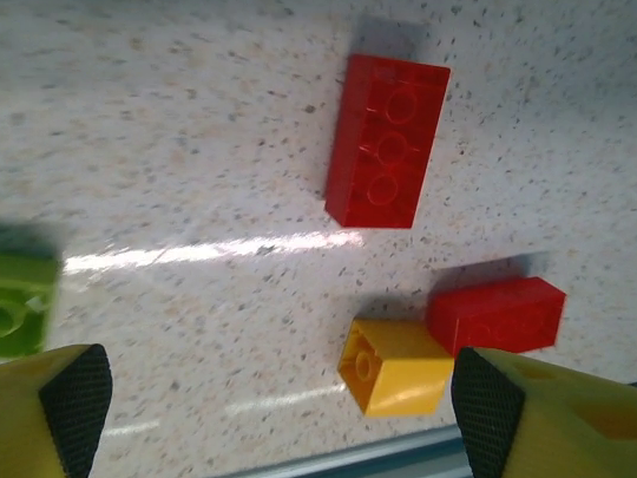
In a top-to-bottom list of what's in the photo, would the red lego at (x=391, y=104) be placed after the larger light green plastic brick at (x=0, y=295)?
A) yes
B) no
B) no
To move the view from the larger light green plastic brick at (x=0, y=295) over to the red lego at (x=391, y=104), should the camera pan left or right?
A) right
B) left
A) right
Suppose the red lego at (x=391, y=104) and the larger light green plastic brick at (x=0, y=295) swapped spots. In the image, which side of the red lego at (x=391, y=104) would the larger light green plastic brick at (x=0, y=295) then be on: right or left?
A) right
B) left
A) right
